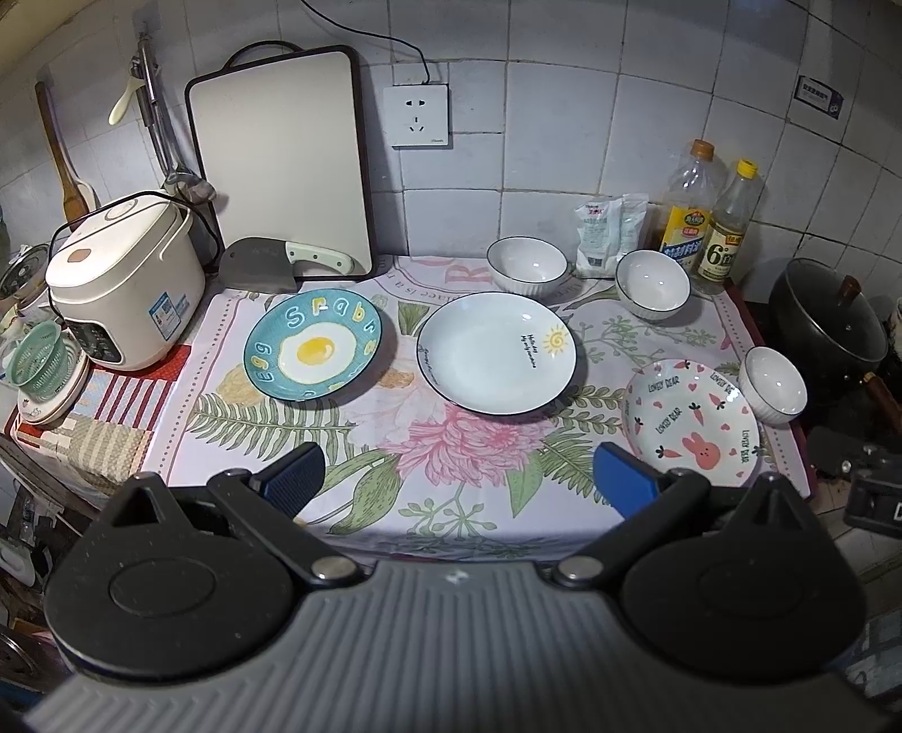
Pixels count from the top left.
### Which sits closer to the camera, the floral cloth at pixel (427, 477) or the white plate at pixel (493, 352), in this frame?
The floral cloth

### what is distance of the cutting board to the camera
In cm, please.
49.5 centimetres

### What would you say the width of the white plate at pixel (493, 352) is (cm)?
20.0 centimetres

